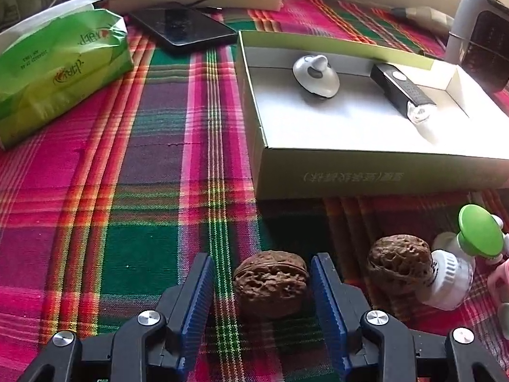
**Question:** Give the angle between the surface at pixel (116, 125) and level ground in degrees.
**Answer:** roughly 0 deg

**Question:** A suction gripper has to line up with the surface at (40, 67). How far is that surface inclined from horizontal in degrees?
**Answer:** roughly 19 deg

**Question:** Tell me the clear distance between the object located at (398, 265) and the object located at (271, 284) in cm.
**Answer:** roughly 3.1 cm

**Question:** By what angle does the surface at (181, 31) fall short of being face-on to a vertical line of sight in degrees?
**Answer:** roughly 1 deg

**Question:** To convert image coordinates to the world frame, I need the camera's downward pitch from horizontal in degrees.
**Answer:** roughly 51 deg

